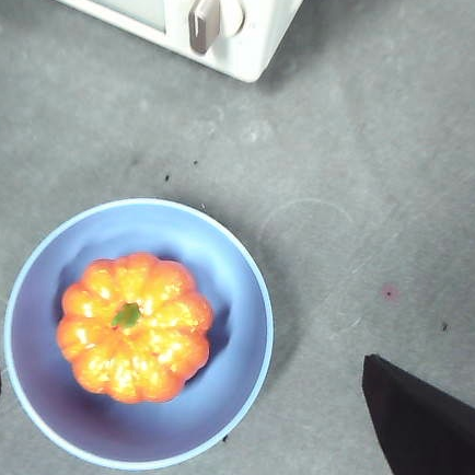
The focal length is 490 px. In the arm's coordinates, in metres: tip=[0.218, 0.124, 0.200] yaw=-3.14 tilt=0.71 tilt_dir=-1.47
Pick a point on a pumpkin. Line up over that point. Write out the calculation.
Pumpkin: at (136, 325)
Spot straight below the gripper: (202, 401)
Gap right in the image: about -0.032 m
Gap up in the image: about 0.034 m
Image right, in the arm's axes = (cos(yaw), sin(yaw)) = (cos(-3.14), sin(-3.14)) = (-1.000, -0.002)
Image up, in the arm's axes = (-sin(yaw), cos(yaw)) = (0.002, -1.000)
Move = gap right * image right + gap up * image up = -0.032 * (-1.000, -0.002) + 0.034 * (0.002, -1.000) = (0.032, -0.034) m
Goal = tip + move = (0.218, 0.124) + (0.032, -0.034) = (0.250, 0.090) m
Distance to move = sqrt(0.032^2 + (-0.034)^2) = 0.047 m
Already lined up (within 0.02 m)? 0.047 >= 0.02, so no
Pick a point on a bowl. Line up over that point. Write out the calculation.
Bowl: at (243, 323)
Spot straight below the gripper: (202, 401)
Gap right in the image: about 0.023 m
Gap up in the image: about 0.042 m
Image right, in the arm's axes = (cos(yaw), sin(yaw)) = (cos(-3.14), sin(-3.14)) = (-1.000, -0.002)
Image up, in the arm's axes = (-sin(yaw), cos(yaw)) = (0.002, -1.000)
Move = gap right * image right + gap up * image up = 0.023 * (-1.000, -0.002) + 0.042 * (0.002, -1.000) = (-0.023, -0.042) m
Goal = tip + move = (0.218, 0.124) + (-0.023, -0.042) = (0.195, 0.082) m
Distance to move = sqrt((-0.023)^2 + (-0.042)^2) = 0.048 m
Already lined up (within 0.02 m)? 0.048 >= 0.02, so no
